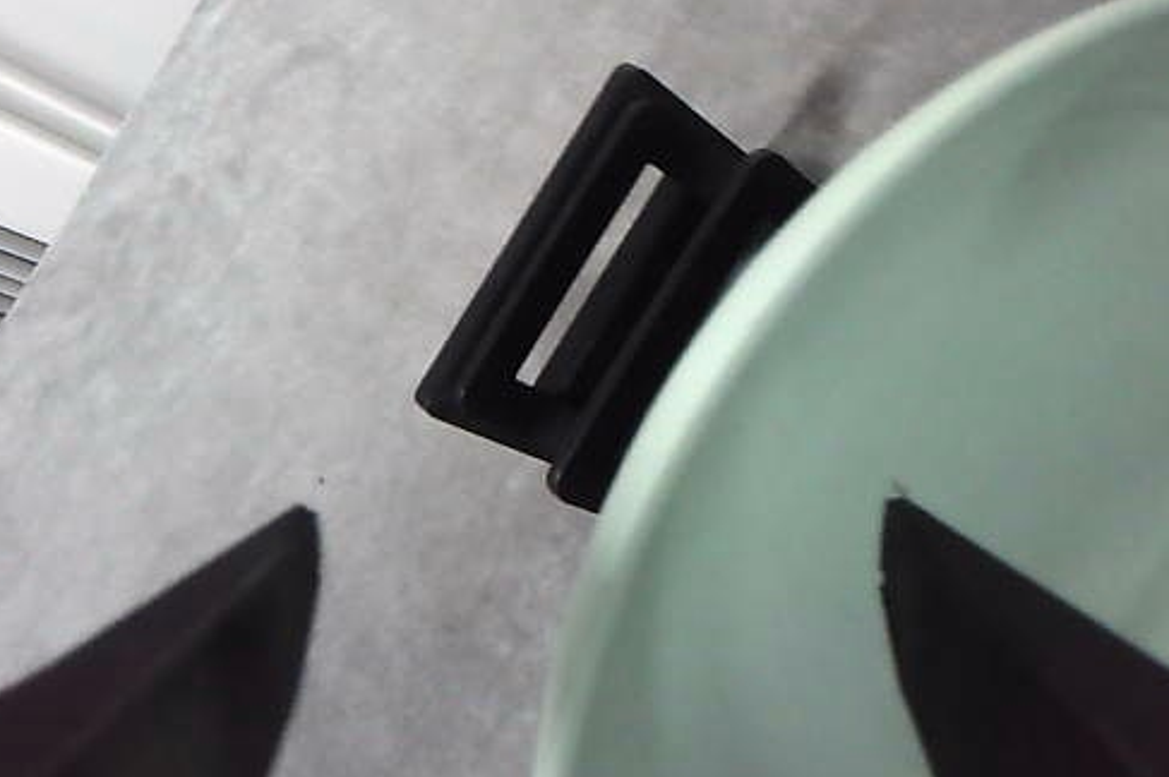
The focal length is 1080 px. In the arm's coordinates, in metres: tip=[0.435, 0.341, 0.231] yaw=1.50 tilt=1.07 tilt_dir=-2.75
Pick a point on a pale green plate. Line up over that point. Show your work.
Pale green plate: pixel (1052, 317)
Going straight down, the gripper lands at: (697, 577)
Gap right in the image ≈ 0.039 m
Gap up in the image ≈ 0.040 m
Image right, in the arm's axes = (cos(yaw), sin(yaw)) = (cos(1.50), sin(1.50)) = (0.071, 0.997)
Image up, in the arm's axes = (-sin(yaw), cos(yaw)) = (-0.997, 0.071)
Move = gap right × image right + gap up × image up = 0.039 × (0.071, 0.997) + 0.040 × (-0.997, 0.071) = (-0.037, 0.042) m
New position = tip + move = (0.435, 0.341) + (-0.037, 0.042) = (0.398, 0.383) m
Length of the move = √((-0.037)² + 0.042²) = 0.056 m
Already lined up (within 0.02 m)? 0.056 ≥ 0.02, so no
